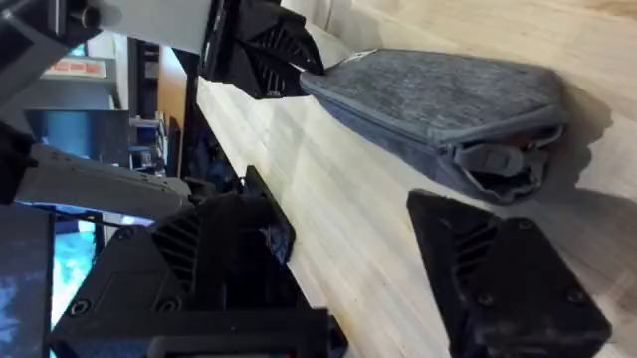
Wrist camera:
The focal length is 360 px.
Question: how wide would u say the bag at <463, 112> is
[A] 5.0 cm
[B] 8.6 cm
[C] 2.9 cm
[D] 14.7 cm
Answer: B

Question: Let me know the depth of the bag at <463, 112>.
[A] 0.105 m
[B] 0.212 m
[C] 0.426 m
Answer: B

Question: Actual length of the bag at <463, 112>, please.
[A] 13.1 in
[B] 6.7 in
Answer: B

